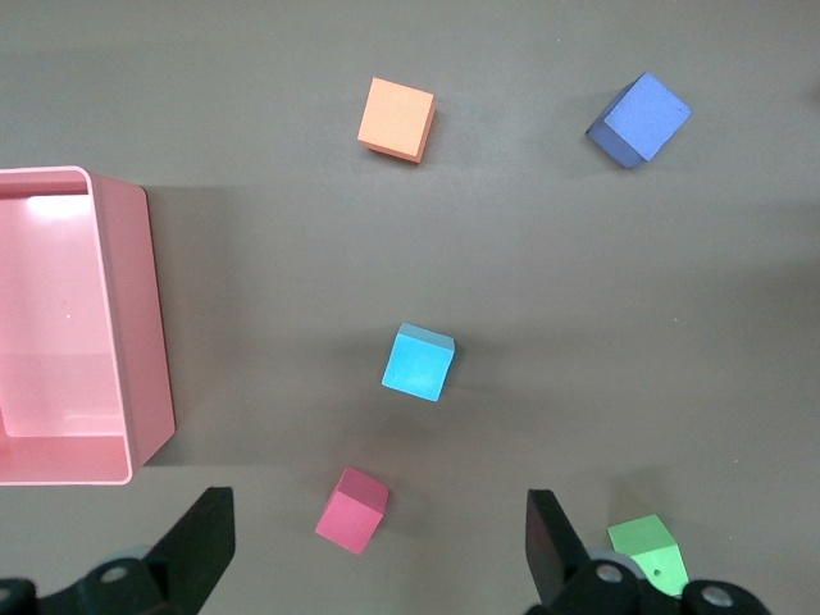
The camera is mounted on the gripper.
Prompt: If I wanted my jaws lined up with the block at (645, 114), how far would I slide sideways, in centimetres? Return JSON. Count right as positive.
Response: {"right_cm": 22.6}

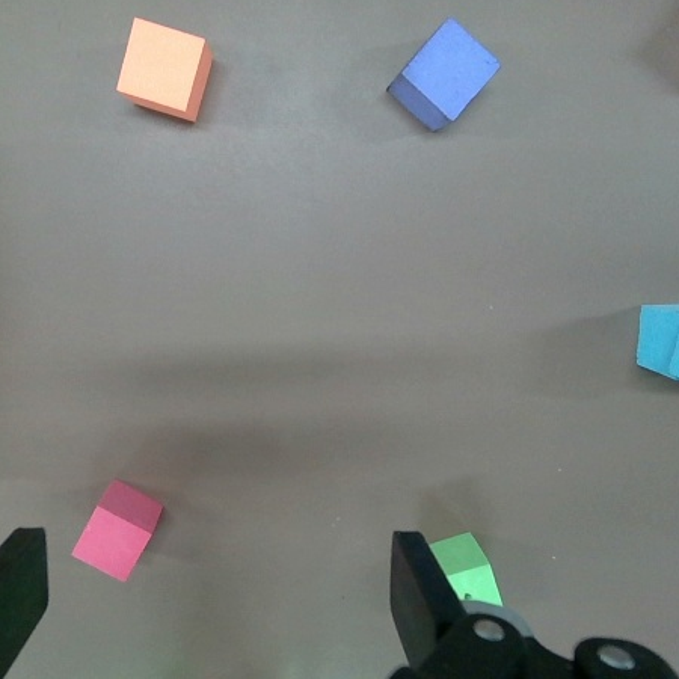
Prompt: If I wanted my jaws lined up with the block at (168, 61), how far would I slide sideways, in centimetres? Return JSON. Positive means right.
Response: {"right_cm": -6.4}

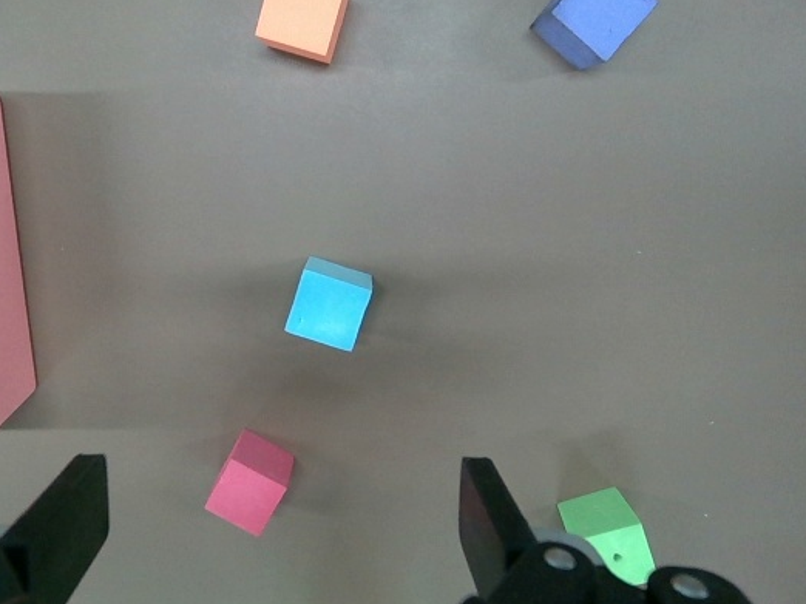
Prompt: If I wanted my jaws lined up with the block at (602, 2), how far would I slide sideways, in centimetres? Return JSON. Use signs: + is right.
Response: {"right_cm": 22.5}

